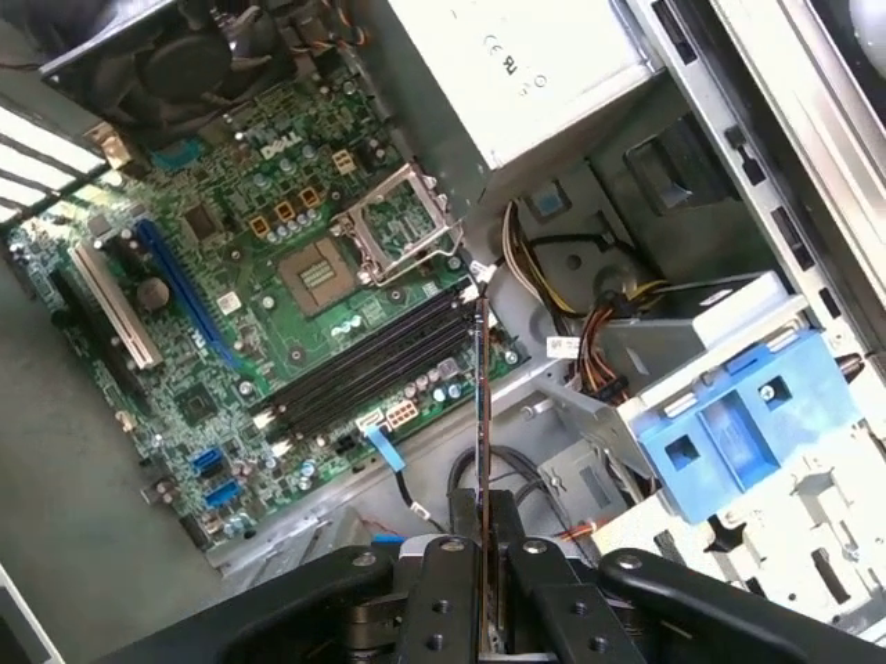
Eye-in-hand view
Query: Would you mind estimating how wide the blue drive bracket is (cm)? Tell me briefly.
Result: Looks like 4.5 centimeters.
Query: What is the longest measurement of the blue drive bracket (cm)? Tell me briefly.
Result: 8.1 centimeters or so.
Query: Depth reading at the blue drive bracket (cm)? Answer in a sentence.
Result: Its depth is about 21.5 centimeters.
